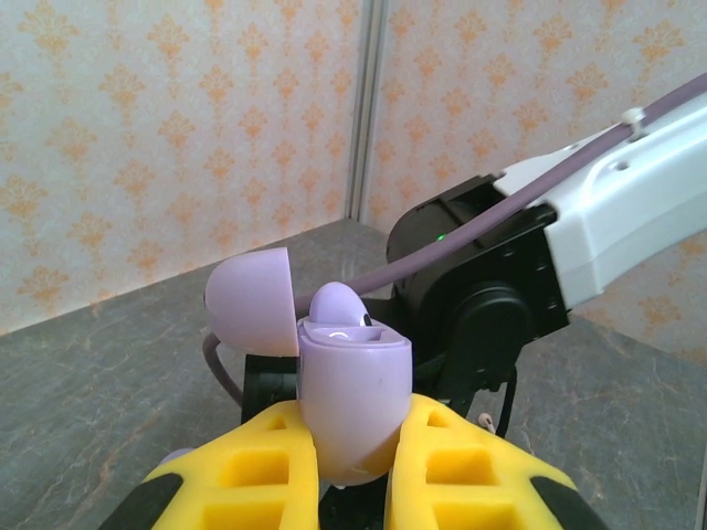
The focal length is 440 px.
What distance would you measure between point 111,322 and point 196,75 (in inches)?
14.74

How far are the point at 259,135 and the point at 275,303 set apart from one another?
741 mm

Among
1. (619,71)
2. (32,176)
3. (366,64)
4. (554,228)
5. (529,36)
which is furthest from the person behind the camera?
(366,64)

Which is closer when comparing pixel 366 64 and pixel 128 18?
pixel 128 18

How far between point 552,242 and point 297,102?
0.711m

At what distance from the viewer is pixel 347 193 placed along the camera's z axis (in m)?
1.004

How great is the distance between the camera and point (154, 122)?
0.615 meters

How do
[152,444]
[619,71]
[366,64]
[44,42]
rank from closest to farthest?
1. [152,444]
2. [44,42]
3. [619,71]
4. [366,64]

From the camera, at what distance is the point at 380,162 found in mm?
951

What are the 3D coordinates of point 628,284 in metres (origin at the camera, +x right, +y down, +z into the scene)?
(0.453, 0.030, 0.698)

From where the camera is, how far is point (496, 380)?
7.51 inches

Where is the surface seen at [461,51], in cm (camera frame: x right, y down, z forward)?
(20.0, -37.9, 76.2)

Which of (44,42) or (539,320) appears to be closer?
(539,320)

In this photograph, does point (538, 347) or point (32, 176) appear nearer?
point (32, 176)

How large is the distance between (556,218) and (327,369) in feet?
0.455

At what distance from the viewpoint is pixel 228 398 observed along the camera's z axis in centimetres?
48.5

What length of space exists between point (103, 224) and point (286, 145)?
35.2 cm

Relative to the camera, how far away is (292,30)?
0.732 meters

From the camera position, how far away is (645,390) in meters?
0.561

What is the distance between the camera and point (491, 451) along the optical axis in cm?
6.8

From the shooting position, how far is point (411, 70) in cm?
83.5

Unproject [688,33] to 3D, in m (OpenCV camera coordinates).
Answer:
(0.445, -0.304, 0.565)

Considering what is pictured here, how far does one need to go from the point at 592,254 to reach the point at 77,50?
0.600 meters
